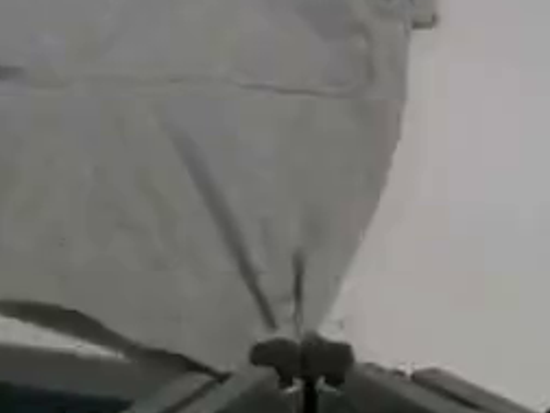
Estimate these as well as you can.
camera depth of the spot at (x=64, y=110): 12.0 inches
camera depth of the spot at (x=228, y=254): 10.4 inches
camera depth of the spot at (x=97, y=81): 12.7 inches
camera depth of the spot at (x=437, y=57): 15.1 inches
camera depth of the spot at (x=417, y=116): 13.5 inches
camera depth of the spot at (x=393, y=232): 11.2 inches
